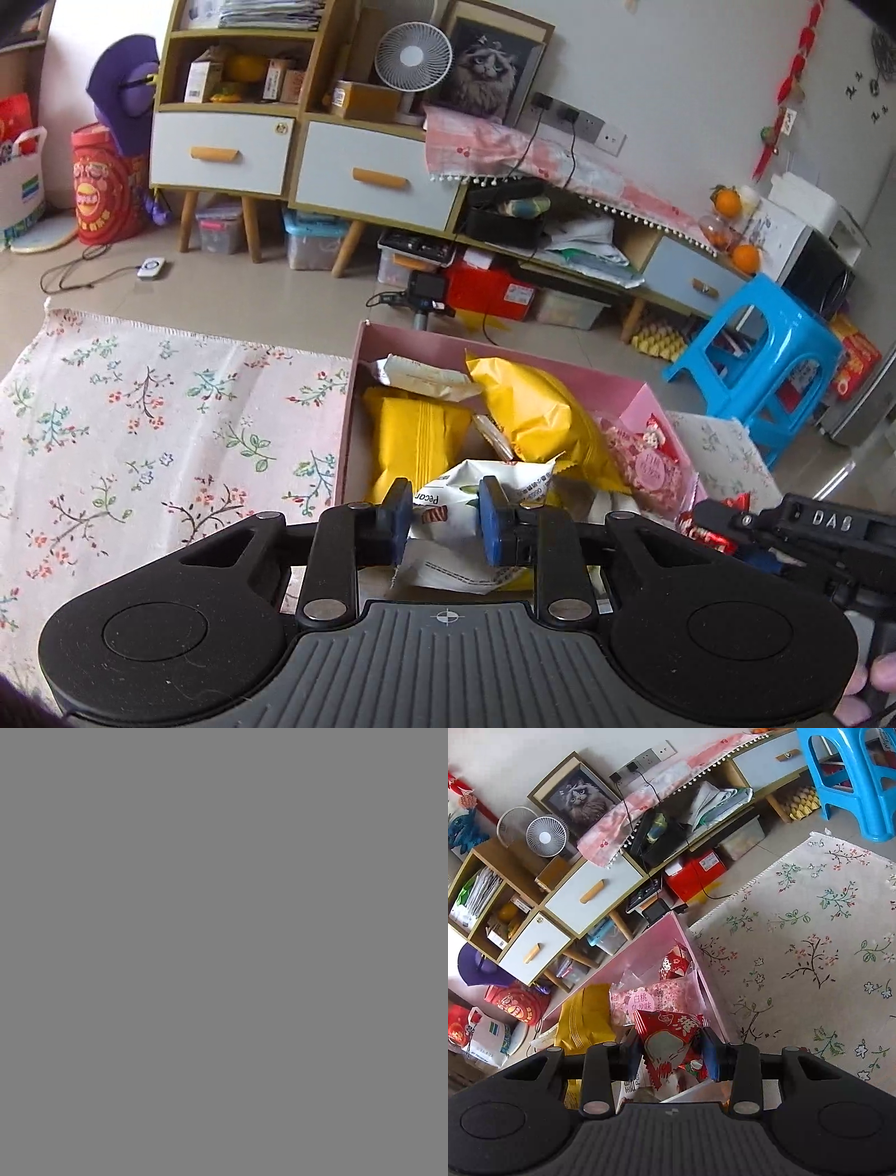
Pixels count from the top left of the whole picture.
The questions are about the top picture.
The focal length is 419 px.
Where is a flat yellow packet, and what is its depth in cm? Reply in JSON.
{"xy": [414, 443], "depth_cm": 22.5}
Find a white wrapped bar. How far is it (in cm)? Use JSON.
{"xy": [425, 379], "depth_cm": 25.1}
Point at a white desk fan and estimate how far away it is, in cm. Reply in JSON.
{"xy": [413, 59], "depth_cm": 75.6}
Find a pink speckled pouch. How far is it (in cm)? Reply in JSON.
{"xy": [650, 466], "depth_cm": 25.4}
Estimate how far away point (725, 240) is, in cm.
114.1
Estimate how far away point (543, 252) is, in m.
1.001
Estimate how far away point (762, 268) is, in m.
1.088
